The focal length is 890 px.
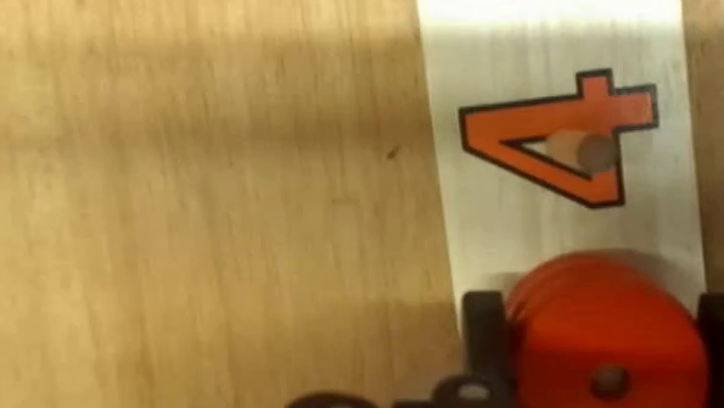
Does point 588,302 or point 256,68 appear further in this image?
point 256,68

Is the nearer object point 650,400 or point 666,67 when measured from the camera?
point 650,400

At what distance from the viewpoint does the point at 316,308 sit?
0.672 ft

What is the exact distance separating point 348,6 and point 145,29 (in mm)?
45

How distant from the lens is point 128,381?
212 millimetres

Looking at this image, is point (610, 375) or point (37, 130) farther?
point (37, 130)

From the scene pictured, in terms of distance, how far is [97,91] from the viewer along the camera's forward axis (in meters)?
0.205

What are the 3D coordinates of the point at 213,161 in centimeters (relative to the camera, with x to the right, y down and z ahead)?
(-3.3, -0.9, 20.4)

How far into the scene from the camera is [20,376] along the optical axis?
21.4cm

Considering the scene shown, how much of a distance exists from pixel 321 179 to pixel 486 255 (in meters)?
0.041

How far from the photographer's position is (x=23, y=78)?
0.677 ft

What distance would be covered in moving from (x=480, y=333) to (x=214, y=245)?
8.1 cm

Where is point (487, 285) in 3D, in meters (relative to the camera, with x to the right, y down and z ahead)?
(0.029, 0.019, 0.200)

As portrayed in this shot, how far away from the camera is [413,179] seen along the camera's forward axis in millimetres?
199

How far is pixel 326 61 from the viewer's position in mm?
199

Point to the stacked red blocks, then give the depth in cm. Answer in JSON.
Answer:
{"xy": [610, 356], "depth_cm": 15.5}

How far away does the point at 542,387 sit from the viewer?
15.8 centimetres

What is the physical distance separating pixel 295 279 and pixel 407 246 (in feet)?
0.087
